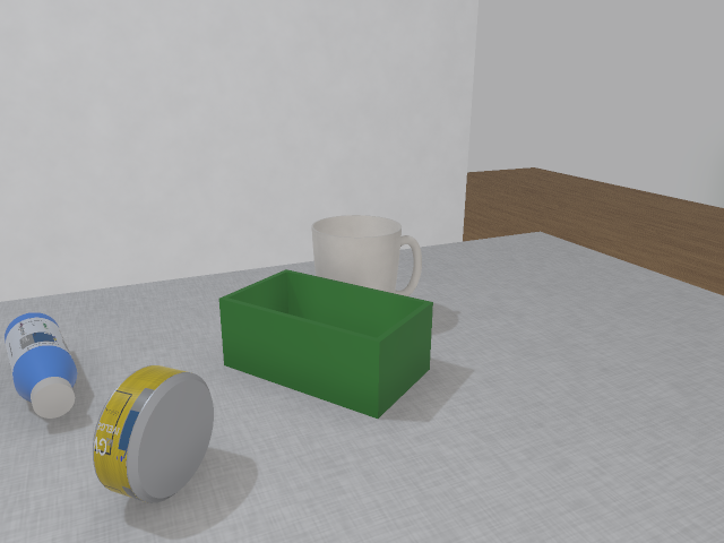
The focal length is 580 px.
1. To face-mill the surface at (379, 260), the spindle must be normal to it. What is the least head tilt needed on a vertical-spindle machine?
86°
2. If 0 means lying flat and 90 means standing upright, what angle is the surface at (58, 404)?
90°
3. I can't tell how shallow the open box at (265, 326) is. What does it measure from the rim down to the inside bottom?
6 cm
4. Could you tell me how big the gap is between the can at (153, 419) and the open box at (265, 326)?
10 cm
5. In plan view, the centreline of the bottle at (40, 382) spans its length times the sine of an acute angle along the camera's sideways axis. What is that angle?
34°
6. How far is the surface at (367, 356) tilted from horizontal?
90°
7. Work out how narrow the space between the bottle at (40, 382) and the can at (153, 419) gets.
10 cm
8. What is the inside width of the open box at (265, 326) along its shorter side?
9 cm
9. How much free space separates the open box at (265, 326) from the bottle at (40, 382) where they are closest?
13 cm
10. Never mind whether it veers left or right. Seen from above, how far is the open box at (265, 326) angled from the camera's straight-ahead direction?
59°
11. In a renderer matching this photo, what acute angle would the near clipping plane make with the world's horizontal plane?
71°
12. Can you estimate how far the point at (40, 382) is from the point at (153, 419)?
16 cm
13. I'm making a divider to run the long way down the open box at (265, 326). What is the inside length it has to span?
16 cm
